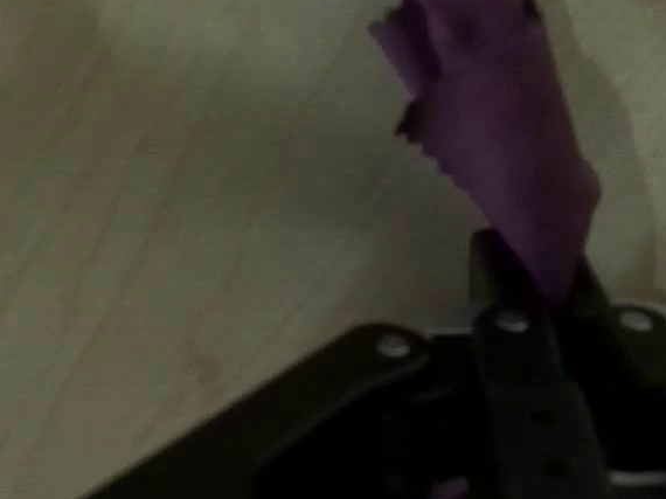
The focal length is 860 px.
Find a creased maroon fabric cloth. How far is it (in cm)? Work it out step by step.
Position in the image: (463, 42)
Edge pixels: (407, 107), (552, 57)
Span in pixels = √((552 - 407)² + (107 - 57)²) = 153 px
Physical span ≈ 2.6 cm
Depth = focal length · physical span / span in pixels = 860 · 2.6 / 153 = 14.6 cm
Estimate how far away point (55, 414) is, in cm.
16.9
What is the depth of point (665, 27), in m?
0.176
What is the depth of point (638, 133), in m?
0.183
